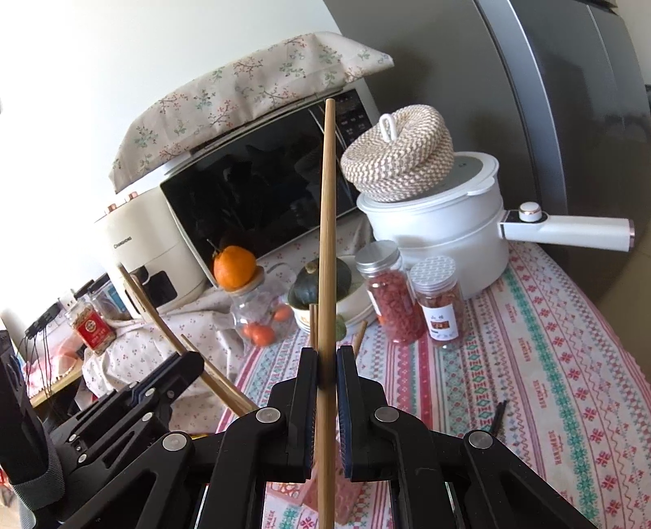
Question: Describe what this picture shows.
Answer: A black gripper and some wooden sticks are in front of a table with a patterned cloth, holding a white pot, jars, small pumpkins and a microwave, with a grey fridge-like appliance behind.

Question: So which is further, the spot at 208,56 or the striped tablecloth @ 549,346? Answer in a sentence.
Answer: When the spot at 208,56 and the striped tablecloth @ 549,346 are compared by camera distance, the farther is the spot at 208,56.

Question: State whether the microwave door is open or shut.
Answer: The microwave door is shut.

Question: Straight-line distance, the striped tablecloth @ 549,346 to the point @ 499,415? Answer in a sentence.
Answer: distance from the striped tablecloth @ 549,346 to the point @ 499,415 is roughly 117 millimeters

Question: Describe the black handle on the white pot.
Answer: The pot's handle is mostly white, not black.

Question: Please identify which of the point @ 499,415 and the spot at 355,278 is nearest the camera. Answer in a sentence.
Answer: Depth-wise, of the point @ 499,415 and the spot at 355,278, the nearer is the point @ 499,415.

Question: Between the spot at 221,359 and the spot at 281,429, which is further from where the shot was taken? Answer in a sentence.
Answer: Of the two, the spot at 281,429 and the spot at 221,359, the farther is the spot at 221,359.

